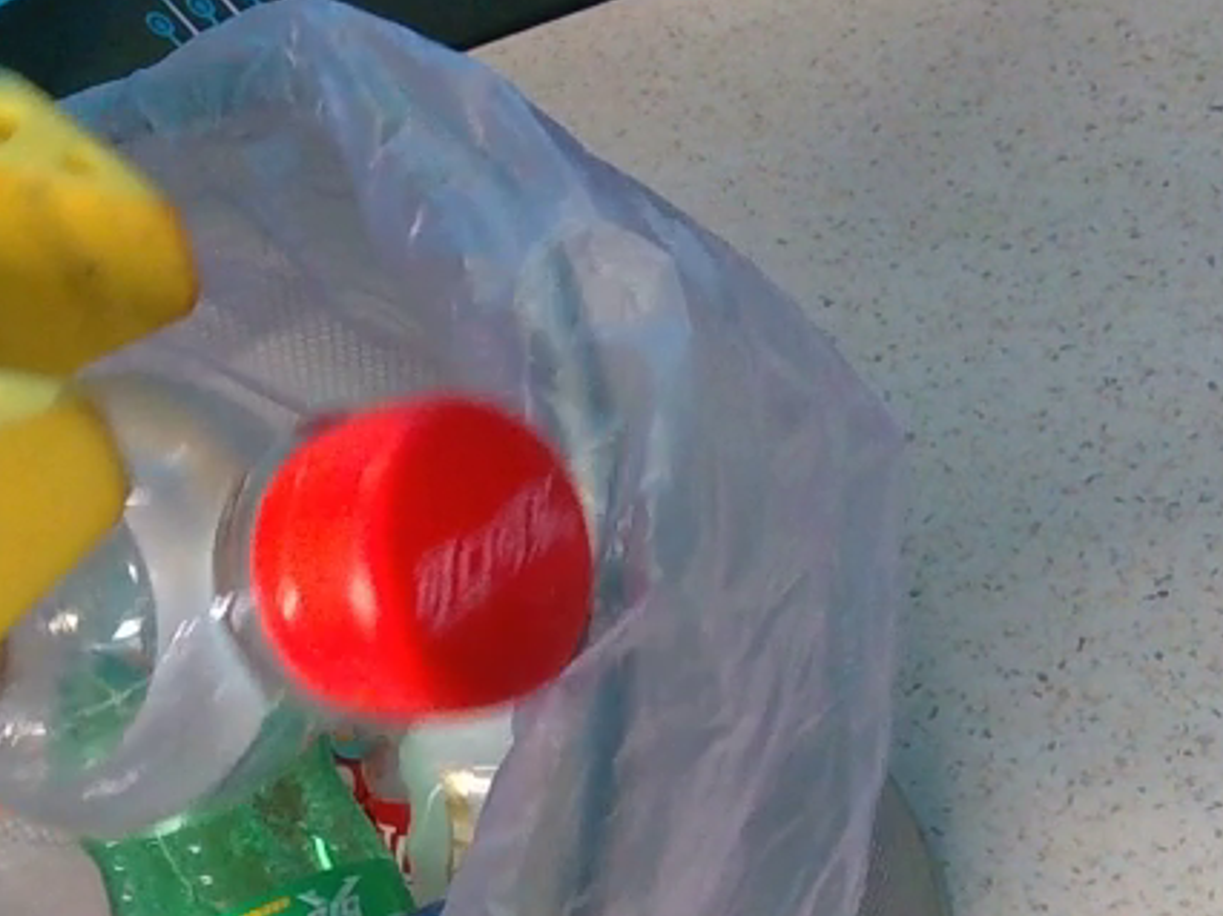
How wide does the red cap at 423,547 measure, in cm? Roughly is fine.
Around 3 cm across.

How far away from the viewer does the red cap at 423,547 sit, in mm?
97 mm from the camera.

